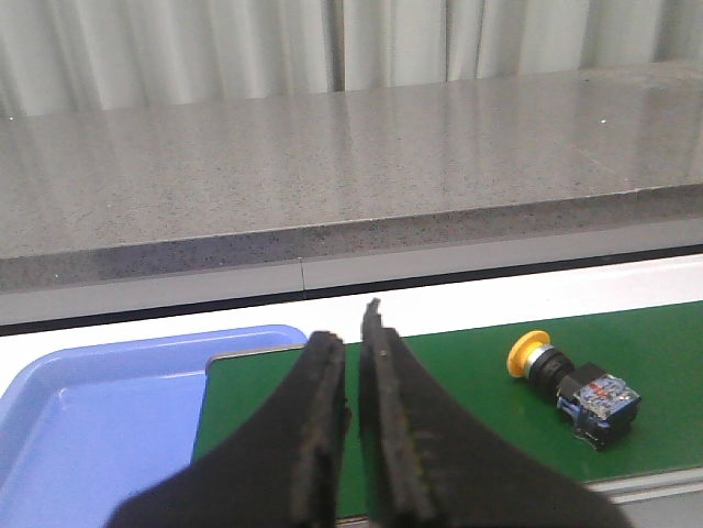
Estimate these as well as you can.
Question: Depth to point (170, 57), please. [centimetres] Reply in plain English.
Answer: 107 cm, roughly.

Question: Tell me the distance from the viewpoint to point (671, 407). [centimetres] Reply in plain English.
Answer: 35 cm.

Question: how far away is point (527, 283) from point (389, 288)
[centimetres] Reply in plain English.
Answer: approx 16 cm

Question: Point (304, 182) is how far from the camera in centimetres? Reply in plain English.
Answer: The depth is 69 cm.

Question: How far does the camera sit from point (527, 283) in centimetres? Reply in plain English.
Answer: Depth: 62 cm.

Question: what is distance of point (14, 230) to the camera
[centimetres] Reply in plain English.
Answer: About 61 cm from the camera.

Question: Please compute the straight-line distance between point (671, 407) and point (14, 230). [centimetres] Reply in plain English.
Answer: Roughly 65 cm.

